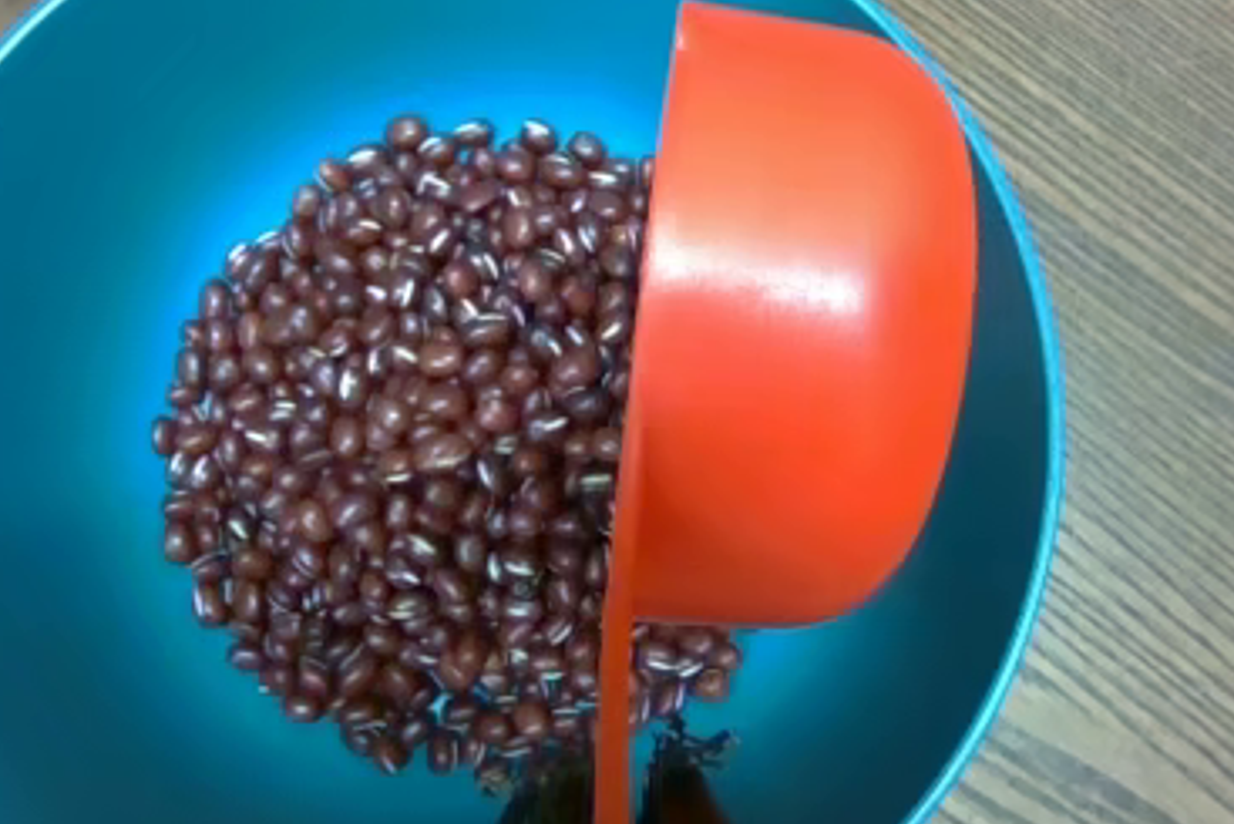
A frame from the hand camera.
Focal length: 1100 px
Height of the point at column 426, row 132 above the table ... 5 cm
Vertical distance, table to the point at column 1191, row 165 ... 0 cm
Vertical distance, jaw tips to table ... 15 cm
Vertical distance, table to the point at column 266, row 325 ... 5 cm
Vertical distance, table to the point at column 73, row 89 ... 9 cm
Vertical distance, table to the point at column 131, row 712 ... 6 cm
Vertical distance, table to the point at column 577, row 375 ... 6 cm
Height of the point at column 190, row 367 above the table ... 5 cm
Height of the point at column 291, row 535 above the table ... 5 cm
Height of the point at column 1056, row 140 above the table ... 0 cm
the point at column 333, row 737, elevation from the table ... 4 cm
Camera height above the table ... 25 cm
